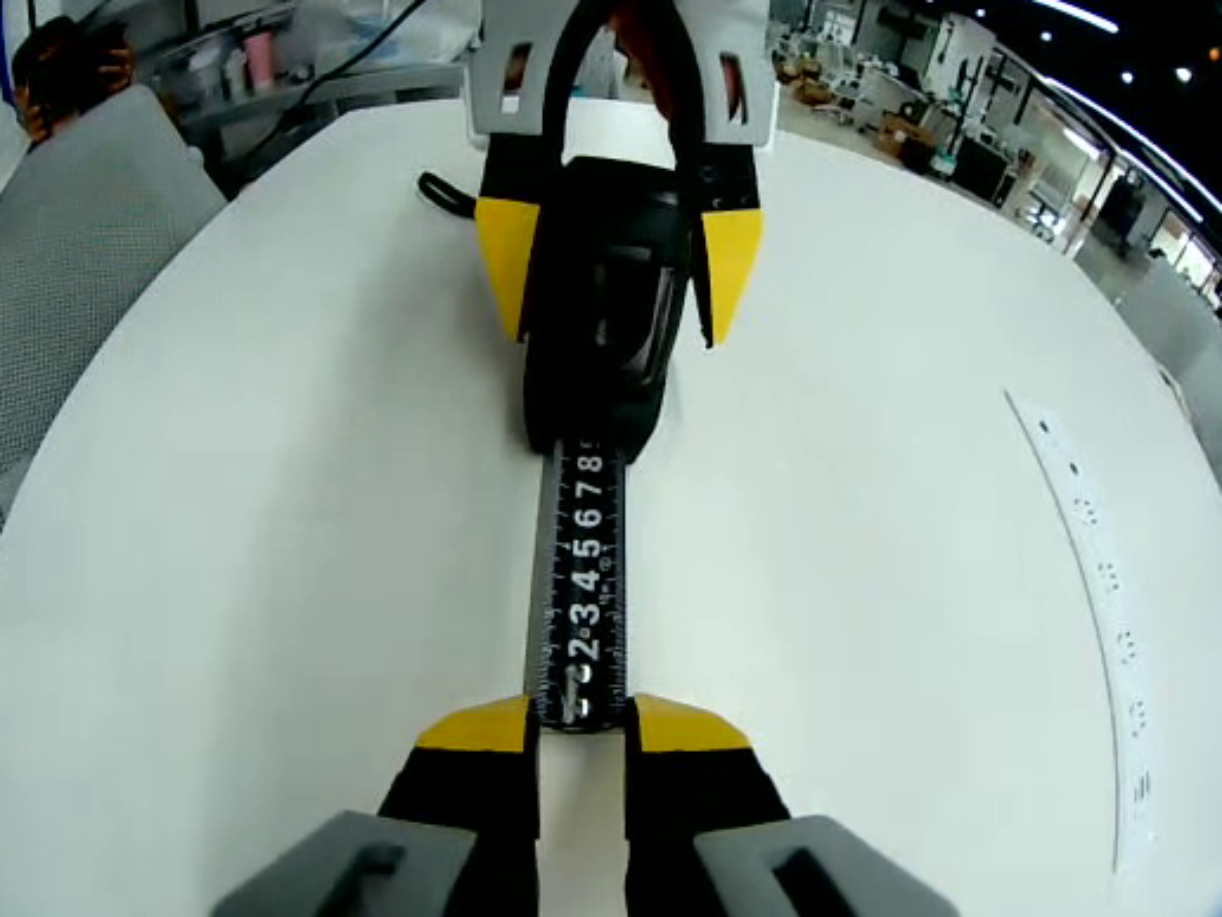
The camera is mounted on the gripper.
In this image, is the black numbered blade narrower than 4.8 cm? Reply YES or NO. YES.
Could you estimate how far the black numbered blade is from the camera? Approximately 12.7 cm.
